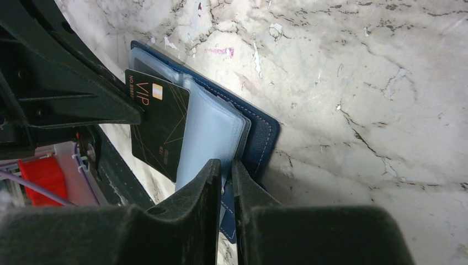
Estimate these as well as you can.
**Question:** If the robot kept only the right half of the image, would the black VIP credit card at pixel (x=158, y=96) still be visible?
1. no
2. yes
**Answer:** 1

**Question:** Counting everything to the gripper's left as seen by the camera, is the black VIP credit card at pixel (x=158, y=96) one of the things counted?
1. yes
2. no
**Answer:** 1

